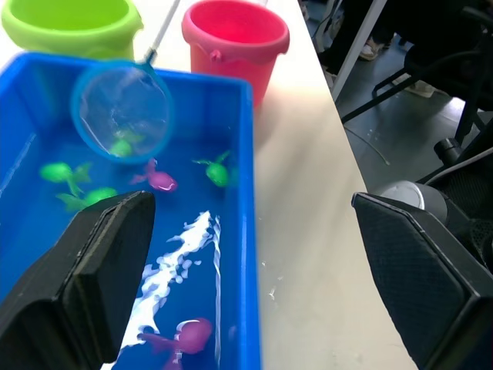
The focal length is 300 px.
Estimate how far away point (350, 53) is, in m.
1.07
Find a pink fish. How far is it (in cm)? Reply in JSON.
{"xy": [162, 181], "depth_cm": 24.7}
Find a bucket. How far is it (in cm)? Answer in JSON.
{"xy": [235, 50], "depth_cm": 28.5}
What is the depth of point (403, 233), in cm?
7.1
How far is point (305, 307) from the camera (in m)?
0.23
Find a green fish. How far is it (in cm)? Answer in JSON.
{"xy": [57, 173], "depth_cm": 23.4}
